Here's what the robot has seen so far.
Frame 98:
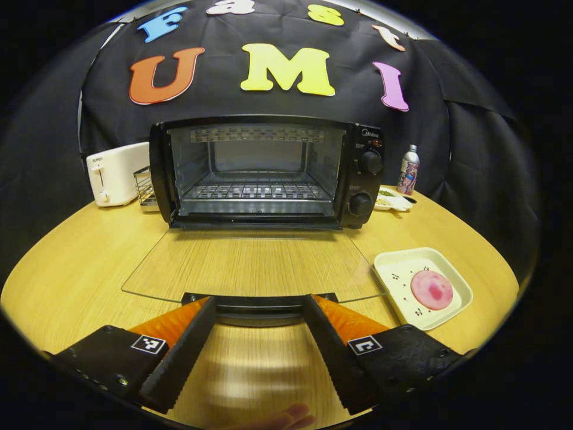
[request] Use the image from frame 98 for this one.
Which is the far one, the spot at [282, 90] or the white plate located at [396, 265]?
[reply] spot at [282, 90]
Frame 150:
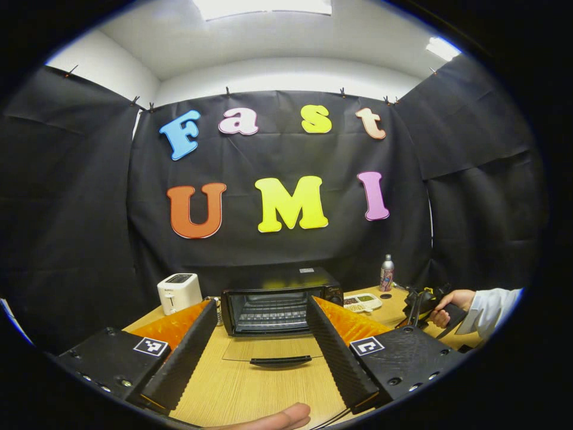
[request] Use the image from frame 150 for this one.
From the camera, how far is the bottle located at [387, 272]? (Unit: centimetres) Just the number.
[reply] 67
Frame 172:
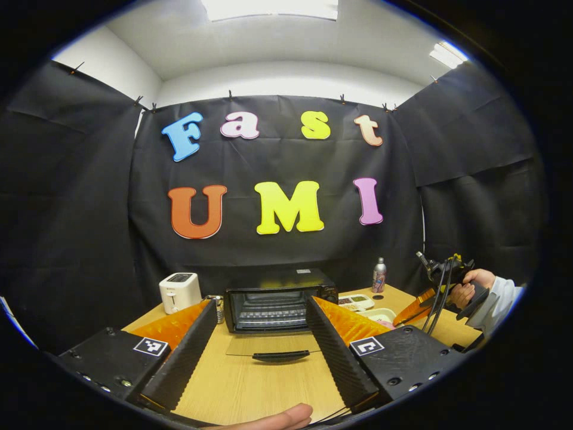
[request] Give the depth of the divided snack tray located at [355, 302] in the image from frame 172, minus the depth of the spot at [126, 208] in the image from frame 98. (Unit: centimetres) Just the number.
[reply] 31
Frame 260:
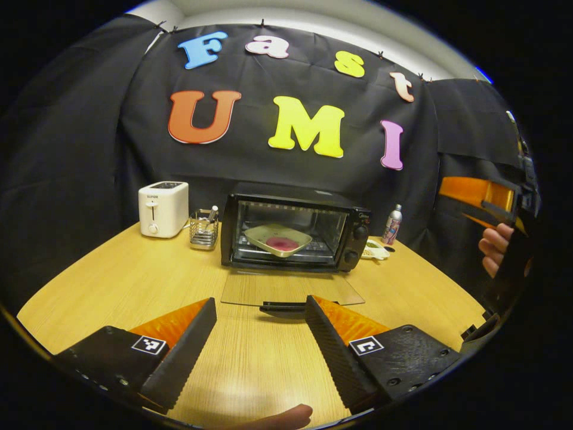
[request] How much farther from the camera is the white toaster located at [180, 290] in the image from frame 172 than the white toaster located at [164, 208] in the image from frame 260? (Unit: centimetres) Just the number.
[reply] 10
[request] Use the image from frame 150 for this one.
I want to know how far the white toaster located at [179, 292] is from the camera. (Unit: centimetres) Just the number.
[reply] 51
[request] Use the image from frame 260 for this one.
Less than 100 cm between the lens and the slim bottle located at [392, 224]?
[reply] Yes.
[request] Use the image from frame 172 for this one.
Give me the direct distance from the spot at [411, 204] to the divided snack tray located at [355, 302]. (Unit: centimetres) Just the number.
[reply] 73
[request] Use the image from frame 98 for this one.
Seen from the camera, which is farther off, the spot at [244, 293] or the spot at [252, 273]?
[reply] spot at [252, 273]
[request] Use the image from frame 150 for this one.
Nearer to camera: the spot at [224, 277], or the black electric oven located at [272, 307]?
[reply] black electric oven located at [272, 307]
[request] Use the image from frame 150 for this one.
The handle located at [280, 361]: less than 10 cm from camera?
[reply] No.
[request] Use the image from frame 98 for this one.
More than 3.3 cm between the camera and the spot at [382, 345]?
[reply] Yes.
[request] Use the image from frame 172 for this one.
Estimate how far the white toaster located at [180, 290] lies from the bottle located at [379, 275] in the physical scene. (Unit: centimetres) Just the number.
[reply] 78
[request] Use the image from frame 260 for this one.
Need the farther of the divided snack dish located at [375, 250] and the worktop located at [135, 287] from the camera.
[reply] divided snack dish
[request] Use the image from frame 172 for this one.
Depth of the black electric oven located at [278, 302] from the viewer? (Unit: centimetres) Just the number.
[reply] 65
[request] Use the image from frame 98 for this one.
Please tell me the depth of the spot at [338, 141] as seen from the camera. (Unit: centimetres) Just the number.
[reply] 24
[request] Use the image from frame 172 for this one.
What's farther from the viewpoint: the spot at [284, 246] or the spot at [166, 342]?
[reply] spot at [284, 246]
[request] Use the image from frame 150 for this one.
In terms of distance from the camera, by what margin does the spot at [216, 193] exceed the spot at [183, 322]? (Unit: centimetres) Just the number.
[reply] 78
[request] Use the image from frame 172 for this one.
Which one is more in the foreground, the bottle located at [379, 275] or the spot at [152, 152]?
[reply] bottle located at [379, 275]
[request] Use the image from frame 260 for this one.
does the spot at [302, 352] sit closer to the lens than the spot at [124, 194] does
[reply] Yes.
